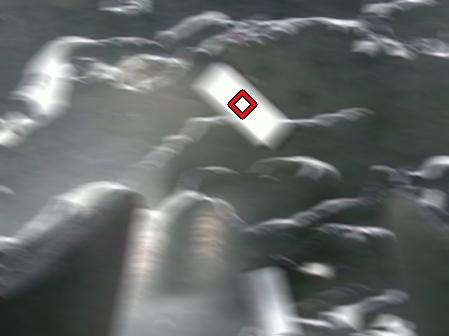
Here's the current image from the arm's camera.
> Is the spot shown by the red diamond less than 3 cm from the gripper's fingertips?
no
